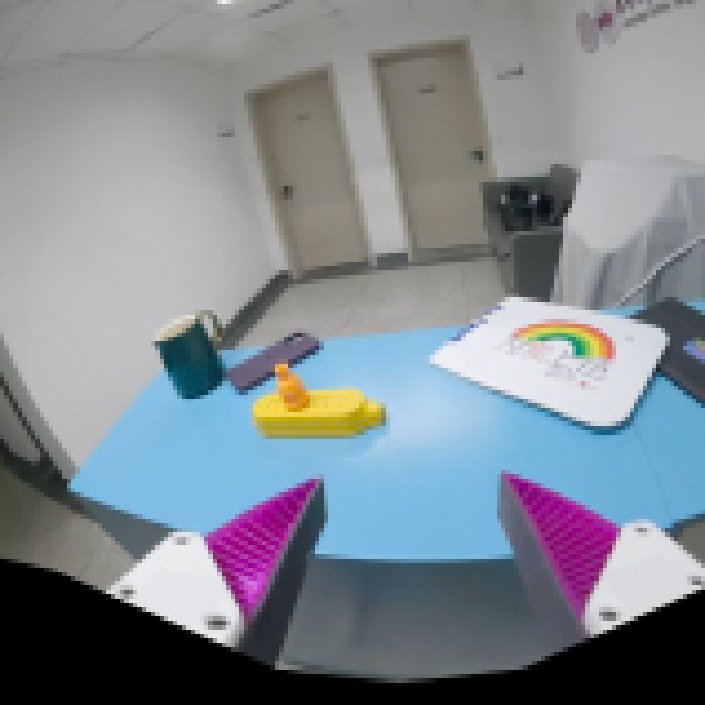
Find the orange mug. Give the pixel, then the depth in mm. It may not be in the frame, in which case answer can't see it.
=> can't see it
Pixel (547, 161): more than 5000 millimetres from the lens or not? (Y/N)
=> N
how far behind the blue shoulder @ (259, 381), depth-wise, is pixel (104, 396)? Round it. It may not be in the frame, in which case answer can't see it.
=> can't see it
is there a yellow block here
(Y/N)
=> Y
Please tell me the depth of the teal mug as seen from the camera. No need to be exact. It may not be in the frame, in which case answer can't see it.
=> 584 millimetres
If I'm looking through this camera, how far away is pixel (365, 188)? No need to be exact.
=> 3385 millimetres
